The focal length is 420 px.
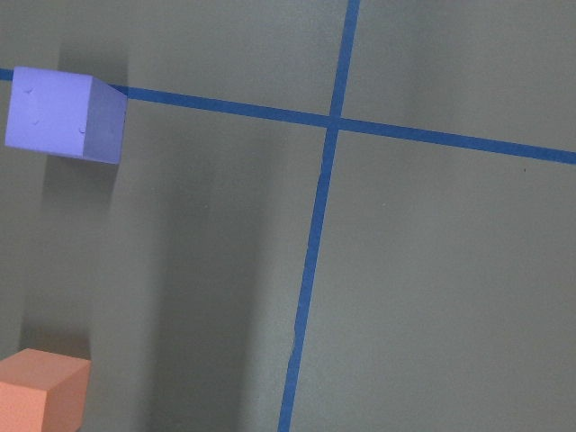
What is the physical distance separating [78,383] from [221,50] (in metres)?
0.31

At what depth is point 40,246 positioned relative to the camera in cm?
37.0

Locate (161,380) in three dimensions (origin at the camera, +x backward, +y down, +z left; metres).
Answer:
(-0.367, 0.147, 0.112)

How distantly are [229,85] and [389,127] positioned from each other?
14.2cm

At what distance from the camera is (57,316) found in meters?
0.37

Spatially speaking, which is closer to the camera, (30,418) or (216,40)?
(30,418)

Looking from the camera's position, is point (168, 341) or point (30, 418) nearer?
point (30, 418)

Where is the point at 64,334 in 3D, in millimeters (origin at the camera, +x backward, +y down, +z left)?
(-370, 107, 200)

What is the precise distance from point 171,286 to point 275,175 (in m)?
0.13

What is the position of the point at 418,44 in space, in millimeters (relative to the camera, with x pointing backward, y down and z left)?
(-351, -144, -111)

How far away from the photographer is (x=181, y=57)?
1.185 feet

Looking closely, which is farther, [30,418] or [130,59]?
[130,59]

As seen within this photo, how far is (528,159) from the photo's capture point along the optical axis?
0.35 metres

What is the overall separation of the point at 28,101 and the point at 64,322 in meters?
0.19

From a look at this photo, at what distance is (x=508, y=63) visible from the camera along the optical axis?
348mm

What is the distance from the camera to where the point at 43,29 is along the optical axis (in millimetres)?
367

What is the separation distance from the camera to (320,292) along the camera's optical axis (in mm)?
359

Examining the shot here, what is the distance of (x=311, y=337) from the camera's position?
36.0cm

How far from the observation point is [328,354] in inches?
14.15

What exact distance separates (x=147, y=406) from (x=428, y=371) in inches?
9.78

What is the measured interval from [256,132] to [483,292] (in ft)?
0.78
